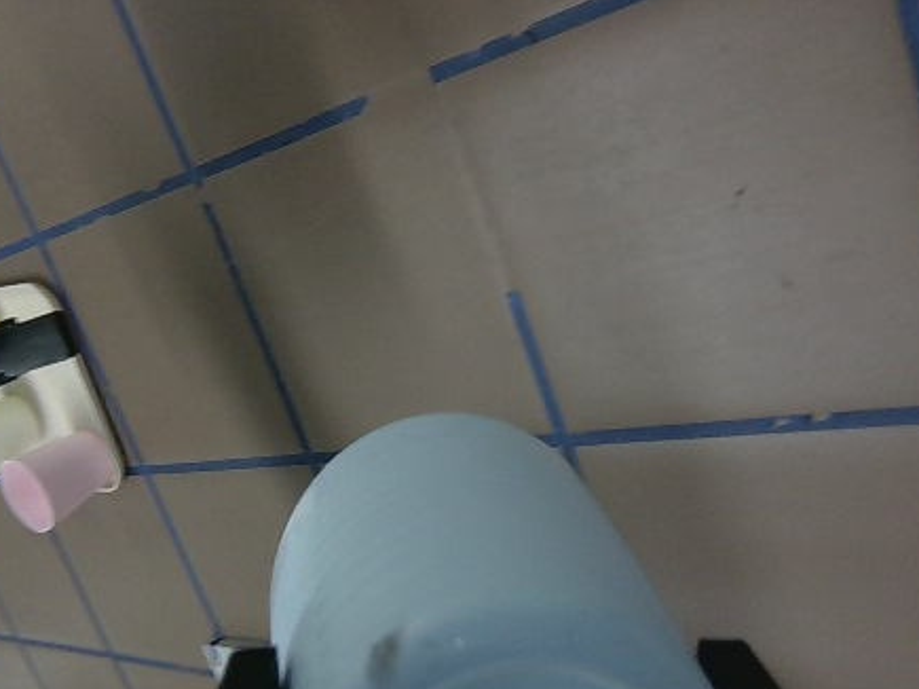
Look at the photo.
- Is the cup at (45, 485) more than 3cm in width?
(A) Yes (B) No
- (A)
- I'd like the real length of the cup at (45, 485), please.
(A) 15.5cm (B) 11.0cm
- (B)
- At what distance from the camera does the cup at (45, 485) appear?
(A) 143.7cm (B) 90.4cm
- (B)
